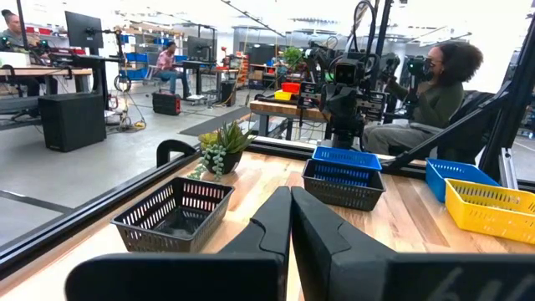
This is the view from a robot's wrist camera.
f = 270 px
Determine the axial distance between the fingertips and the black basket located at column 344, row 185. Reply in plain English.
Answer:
The forward offset of the black basket located at column 344, row 185 from the gripper's fingertips along the gripper's axis is 34.7 cm.
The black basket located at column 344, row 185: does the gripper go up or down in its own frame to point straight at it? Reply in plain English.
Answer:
In the gripper frame, the vertical direction toward the black basket located at column 344, row 185 is down.
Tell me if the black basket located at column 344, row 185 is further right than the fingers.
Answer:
yes
